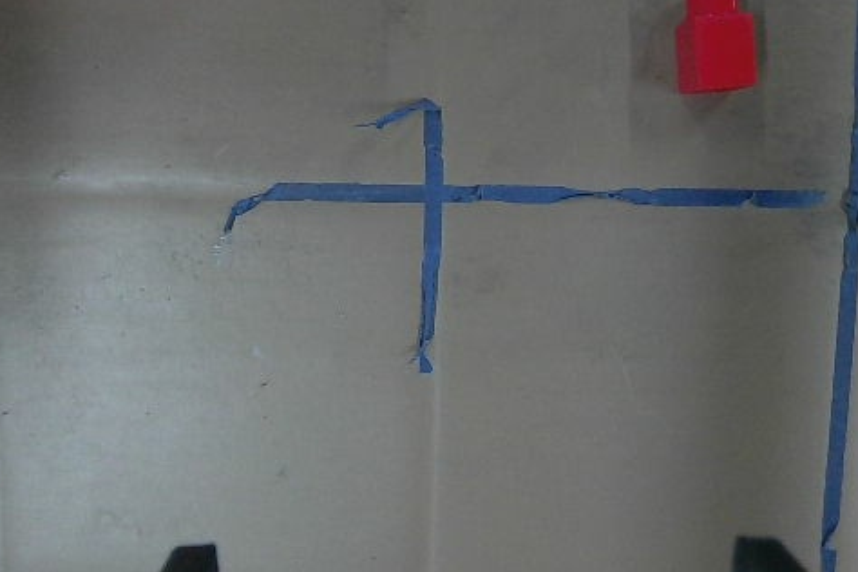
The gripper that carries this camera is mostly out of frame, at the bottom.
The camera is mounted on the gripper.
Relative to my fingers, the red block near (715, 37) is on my right.
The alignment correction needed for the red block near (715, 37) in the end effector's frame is 0.15 m to the right and 0.14 m up.
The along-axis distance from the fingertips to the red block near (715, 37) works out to 0.29 m.
